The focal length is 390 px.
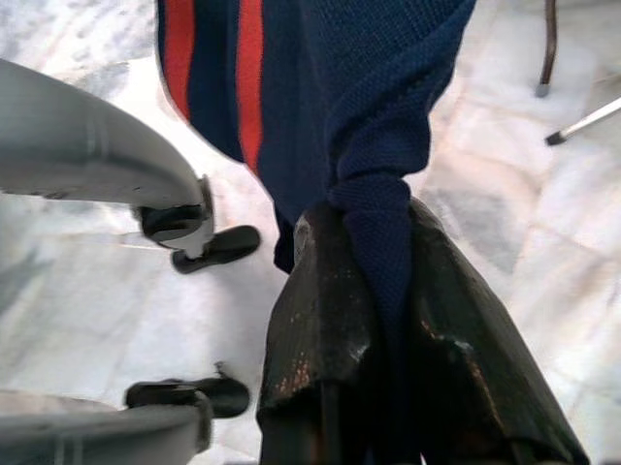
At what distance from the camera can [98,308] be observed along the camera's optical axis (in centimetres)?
80.2

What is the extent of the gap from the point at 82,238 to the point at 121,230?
8.9 cm

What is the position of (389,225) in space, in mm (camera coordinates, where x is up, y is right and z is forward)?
(1, 14, 66)

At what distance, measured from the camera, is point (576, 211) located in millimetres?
852

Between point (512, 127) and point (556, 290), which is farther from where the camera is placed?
point (512, 127)

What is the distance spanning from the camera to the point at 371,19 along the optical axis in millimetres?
69

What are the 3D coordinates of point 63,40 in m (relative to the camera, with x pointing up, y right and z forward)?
(0.503, -0.656, 1.035)

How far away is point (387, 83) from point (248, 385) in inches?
29.52

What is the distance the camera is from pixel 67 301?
2.672 feet

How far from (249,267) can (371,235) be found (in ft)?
2.510

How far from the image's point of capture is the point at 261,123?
15.2 centimetres

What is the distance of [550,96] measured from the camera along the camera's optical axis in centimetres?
94.1

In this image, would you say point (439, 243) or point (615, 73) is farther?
point (615, 73)

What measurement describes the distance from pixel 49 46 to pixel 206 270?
77.4cm

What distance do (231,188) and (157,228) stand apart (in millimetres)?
436

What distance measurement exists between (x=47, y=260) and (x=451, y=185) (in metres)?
0.909

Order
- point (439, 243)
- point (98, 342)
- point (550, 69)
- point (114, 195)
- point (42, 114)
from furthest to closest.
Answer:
point (550, 69), point (98, 342), point (114, 195), point (42, 114), point (439, 243)

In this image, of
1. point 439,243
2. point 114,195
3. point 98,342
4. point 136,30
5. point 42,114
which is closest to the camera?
point 439,243

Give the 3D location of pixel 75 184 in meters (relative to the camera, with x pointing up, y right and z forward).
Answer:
(0.035, -0.186, 0.308)

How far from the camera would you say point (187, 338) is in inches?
30.27

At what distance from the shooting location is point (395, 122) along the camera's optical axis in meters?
0.071

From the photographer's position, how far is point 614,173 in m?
0.879

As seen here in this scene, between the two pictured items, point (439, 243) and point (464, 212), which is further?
point (464, 212)
